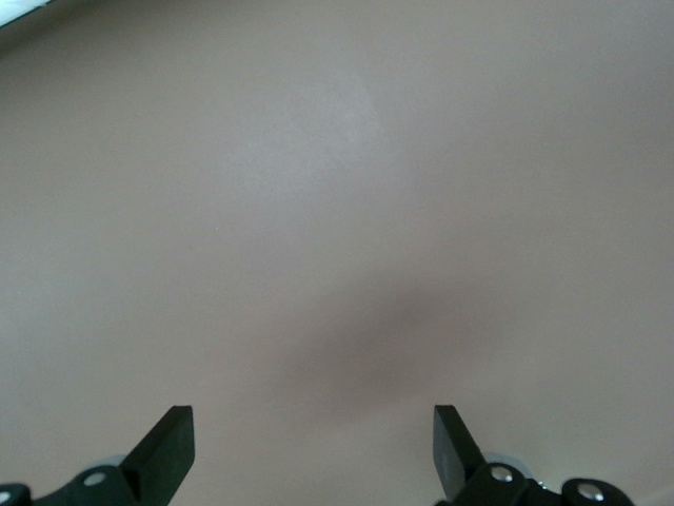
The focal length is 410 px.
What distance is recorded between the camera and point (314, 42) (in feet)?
1.695

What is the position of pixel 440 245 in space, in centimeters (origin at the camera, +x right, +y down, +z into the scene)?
(13.7, -1.7, 55.6)

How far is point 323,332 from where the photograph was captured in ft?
1.887

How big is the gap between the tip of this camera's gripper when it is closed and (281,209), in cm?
41.1

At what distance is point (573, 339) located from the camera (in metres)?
0.575

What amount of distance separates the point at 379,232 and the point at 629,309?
0.369 m

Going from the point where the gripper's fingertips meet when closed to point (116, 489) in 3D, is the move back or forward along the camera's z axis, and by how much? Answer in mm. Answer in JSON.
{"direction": "back", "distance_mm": 65}

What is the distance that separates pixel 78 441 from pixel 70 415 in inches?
1.61

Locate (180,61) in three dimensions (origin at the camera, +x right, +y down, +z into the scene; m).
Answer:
(-0.205, -0.251, 0.520)

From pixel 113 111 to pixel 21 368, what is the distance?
1.280ft

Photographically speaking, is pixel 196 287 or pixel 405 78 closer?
pixel 405 78

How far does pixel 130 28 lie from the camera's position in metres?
0.513

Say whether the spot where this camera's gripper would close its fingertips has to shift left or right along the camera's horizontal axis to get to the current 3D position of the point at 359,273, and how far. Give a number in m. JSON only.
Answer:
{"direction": "right", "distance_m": 0.037}

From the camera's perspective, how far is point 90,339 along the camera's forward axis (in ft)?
1.893

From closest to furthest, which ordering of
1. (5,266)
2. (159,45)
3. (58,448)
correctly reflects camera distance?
(159,45), (5,266), (58,448)

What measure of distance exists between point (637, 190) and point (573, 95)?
15.5 centimetres

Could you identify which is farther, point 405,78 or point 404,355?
point 404,355

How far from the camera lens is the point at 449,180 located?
1.782ft

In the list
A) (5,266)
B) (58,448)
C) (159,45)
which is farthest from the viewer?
(58,448)

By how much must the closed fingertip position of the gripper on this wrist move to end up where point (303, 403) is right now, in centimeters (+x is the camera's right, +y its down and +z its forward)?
(-4.2, 14.9, 42.7)

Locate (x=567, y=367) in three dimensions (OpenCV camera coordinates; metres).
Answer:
(0.326, 0.157, 0.581)

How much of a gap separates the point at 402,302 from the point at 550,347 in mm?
222

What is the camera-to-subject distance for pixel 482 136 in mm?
534

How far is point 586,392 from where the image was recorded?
0.587 m

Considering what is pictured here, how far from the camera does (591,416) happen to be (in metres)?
0.592

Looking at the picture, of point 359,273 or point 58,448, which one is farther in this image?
point 58,448

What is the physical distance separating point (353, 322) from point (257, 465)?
0.264 meters
